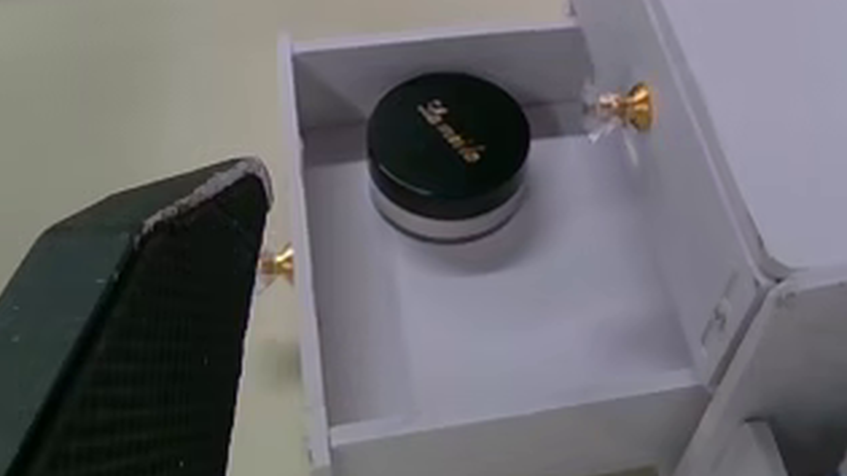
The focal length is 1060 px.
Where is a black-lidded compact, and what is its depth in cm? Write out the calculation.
Position in the image: (447, 135)
Edge pixels: (447, 73), (447, 240)
Size in pixels = 240 - 73 = 167 px
True size: about 5.5 cm
Distance = focal length * true size / size in pixels = 1060 * 5.5 / 167 = 34.9 cm
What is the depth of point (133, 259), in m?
0.072
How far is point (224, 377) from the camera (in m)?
0.087
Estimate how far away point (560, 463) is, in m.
0.292
